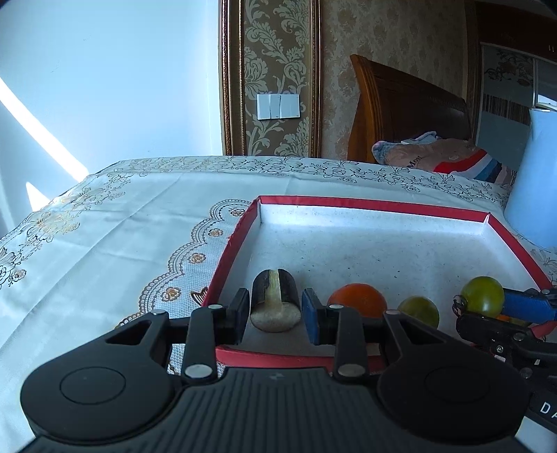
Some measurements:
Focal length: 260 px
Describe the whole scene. A black gripper reaches over a table with a white embroidered cloth, where a white tray with a red rim holds several roundish objects that look like fruit or vegetables. Another dark gripper at the right is holding a round greenish object over the tray. Behind the table are a pale wall, patterned panels with white switches, and a curved wooden headboard.
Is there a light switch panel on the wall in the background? Yes, there is.
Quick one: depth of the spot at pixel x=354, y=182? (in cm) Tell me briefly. Depth: 43.2 centimetres.
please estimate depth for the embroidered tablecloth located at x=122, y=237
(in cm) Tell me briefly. About 28.5 centimetres.
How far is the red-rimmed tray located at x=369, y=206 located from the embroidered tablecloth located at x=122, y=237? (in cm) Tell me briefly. 30.1 centimetres
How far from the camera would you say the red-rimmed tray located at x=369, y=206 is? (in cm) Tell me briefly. The camera is 28.6 centimetres from the red-rimmed tray located at x=369, y=206.
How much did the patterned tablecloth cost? The photo can't show what the tablecloth cost, so I can't tell.
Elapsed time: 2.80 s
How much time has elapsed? The elapsed time is 2.80 s.
